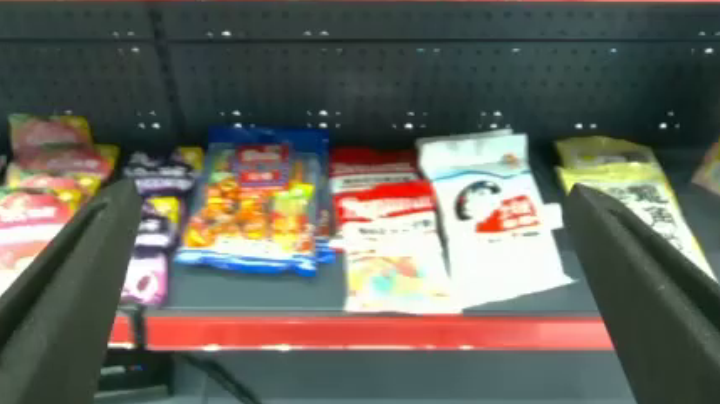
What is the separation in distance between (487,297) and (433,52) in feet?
1.006

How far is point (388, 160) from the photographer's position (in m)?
0.763

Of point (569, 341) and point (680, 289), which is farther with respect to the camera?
point (569, 341)

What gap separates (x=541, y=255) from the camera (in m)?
0.641

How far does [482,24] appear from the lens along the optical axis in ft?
2.224

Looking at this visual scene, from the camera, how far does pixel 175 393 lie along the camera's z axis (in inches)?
35.32

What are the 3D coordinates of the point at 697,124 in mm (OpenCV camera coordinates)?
(469, -106, 810)

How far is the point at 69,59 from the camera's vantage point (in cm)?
66.6

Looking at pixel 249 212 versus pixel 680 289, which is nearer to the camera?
pixel 680 289

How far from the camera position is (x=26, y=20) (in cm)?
62.7

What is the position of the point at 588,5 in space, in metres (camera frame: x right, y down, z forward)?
(0.264, -0.228, 0.672)

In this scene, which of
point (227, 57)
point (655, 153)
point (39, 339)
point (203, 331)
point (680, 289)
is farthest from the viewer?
point (655, 153)

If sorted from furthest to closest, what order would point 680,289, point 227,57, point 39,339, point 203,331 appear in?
1. point 227,57
2. point 203,331
3. point 680,289
4. point 39,339

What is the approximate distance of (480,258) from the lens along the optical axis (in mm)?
629

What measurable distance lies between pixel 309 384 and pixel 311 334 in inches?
14.74

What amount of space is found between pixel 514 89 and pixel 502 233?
215mm

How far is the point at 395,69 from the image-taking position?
2.330 feet

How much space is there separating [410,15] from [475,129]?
0.205m

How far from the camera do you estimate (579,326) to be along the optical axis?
0.623 m

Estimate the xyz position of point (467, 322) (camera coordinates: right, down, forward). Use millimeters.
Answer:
(117, 134, 608)

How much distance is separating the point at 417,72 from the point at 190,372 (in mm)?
624

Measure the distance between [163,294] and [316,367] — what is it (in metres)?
0.432
